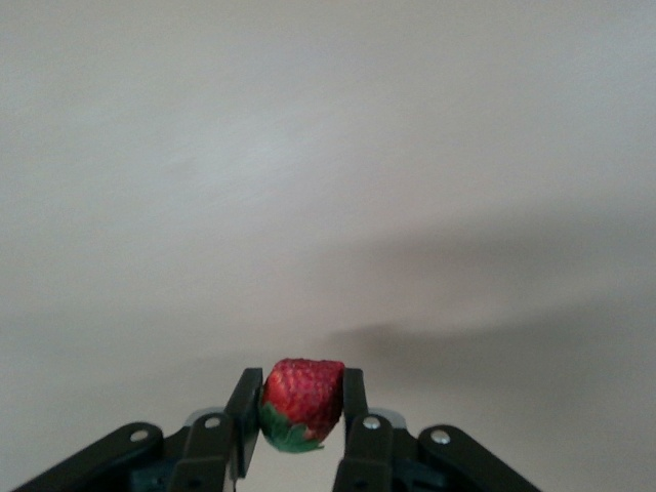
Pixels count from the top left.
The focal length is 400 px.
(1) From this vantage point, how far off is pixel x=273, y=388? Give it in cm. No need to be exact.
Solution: 14 centimetres.
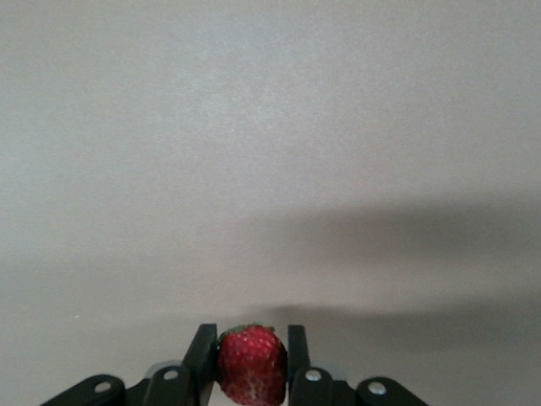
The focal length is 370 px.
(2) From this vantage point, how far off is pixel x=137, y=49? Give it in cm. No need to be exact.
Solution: 20 centimetres.
